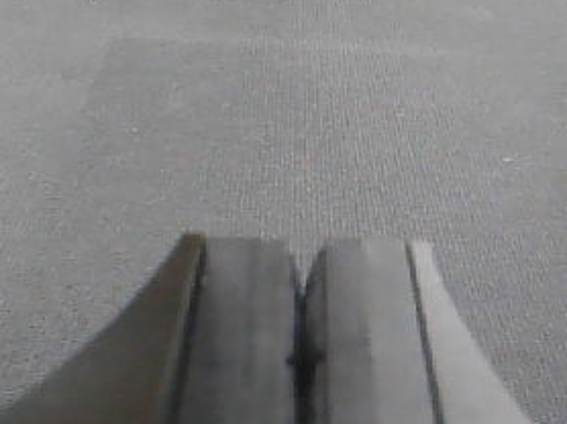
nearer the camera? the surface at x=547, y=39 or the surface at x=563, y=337 The surface at x=563, y=337
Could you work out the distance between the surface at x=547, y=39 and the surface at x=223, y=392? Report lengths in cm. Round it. About 60cm
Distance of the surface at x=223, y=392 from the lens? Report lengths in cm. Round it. About 9cm
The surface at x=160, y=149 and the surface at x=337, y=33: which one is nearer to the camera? The surface at x=160, y=149
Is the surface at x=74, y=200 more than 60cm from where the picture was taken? Nope
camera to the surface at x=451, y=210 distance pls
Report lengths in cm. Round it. About 44cm
